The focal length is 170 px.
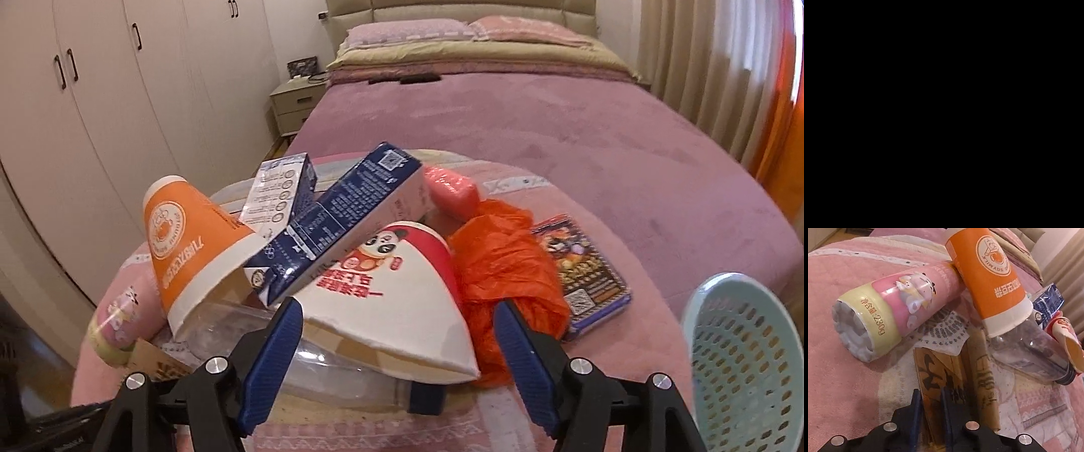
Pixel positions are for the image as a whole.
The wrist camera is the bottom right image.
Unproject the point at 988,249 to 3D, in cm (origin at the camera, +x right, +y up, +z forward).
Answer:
(4.3, 8.9, 14.8)

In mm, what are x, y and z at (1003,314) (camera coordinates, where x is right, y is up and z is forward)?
(55, 25, 157)

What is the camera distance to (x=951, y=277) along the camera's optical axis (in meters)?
0.163

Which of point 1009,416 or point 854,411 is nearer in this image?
point 854,411

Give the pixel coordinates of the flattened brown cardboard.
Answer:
(955, 390)

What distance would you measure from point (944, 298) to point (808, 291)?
0.139 m

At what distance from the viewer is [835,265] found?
0.158 m

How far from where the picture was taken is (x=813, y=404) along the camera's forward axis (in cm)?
8.7

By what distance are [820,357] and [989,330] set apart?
5.89 inches

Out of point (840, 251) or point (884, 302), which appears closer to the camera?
point (884, 302)

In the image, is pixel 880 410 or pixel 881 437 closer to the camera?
pixel 881 437

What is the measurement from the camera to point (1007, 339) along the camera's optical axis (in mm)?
175

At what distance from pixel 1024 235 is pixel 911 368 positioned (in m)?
2.539

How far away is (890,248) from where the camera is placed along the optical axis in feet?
0.749

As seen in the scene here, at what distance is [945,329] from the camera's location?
18.8 cm

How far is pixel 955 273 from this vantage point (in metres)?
0.170

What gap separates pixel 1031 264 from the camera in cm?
165.3

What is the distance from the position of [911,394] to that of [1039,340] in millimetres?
154
